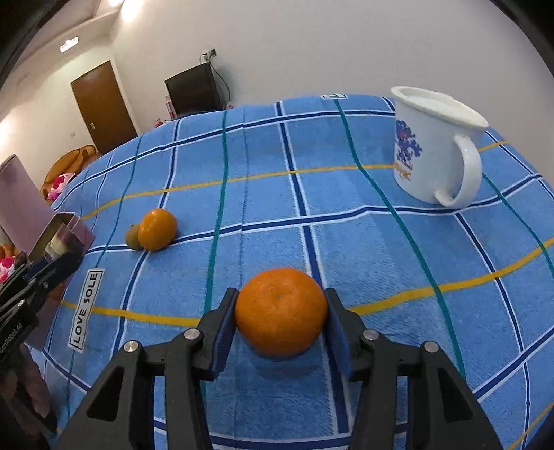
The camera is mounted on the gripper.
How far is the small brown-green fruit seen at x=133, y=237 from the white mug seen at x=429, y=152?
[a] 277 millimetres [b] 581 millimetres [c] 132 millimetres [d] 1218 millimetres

a

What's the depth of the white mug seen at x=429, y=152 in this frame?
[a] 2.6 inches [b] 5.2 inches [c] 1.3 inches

b

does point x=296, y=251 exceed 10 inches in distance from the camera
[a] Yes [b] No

b

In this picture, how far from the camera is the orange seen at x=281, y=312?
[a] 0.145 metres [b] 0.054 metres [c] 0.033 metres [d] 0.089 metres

d

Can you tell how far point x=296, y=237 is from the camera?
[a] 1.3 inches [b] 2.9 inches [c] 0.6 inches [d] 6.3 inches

d

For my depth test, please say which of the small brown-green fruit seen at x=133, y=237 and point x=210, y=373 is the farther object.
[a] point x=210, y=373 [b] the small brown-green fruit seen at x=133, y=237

b

